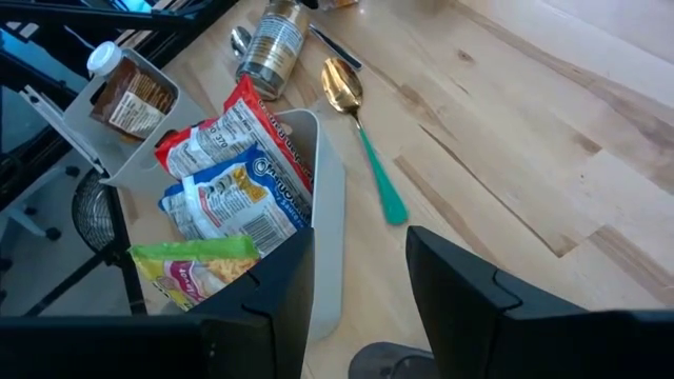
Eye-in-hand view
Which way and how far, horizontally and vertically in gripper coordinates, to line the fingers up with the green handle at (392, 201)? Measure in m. Shift 0.042 meters right and 0.070 meters down.
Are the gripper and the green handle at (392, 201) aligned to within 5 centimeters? no
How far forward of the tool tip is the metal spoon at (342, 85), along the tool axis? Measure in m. Close to 0.288 meters.
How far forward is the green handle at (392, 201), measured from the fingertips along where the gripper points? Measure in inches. Approx. 7.9 inches.
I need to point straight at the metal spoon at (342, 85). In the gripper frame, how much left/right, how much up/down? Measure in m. The gripper should go 0.003 meters left and 0.028 meters up.
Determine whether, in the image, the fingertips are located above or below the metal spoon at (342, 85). In the image, the fingertips are below the metal spoon at (342, 85).
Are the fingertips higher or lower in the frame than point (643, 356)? In the frame, the fingertips appear higher than point (643, 356).
